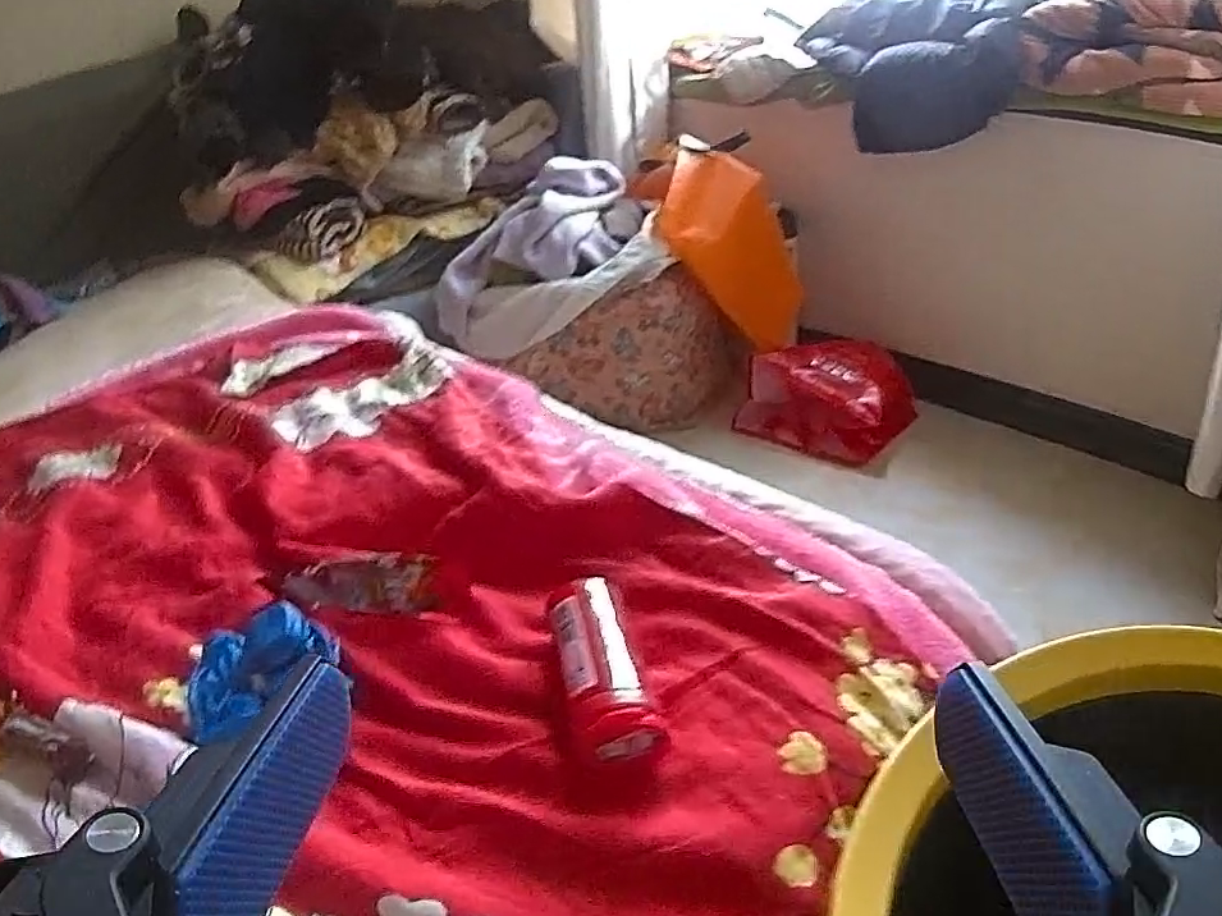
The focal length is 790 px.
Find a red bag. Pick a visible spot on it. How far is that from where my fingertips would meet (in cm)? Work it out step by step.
Where the fingertips would meet: at (651, 675), depth ~ 12.9 cm
Red bag: at (837, 401), depth ~ 147.1 cm
Ahead = object depth - fingertip depth = 147.1 - 12.9 = 134.2 cm
Right of the fingertips ~ 36.7 cm
Down from the fingertips ~ -14.7 cm
Total distance = sqrt(ahead**2 + right**2 + down**2) = sqrt(134.2**2 + 36.7**2 + (-14.7)**2) = 139.9 cm
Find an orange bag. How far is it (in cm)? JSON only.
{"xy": [715, 216], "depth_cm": 149.7}
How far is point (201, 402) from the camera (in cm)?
62.2
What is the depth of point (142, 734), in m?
0.258
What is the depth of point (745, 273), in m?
1.550
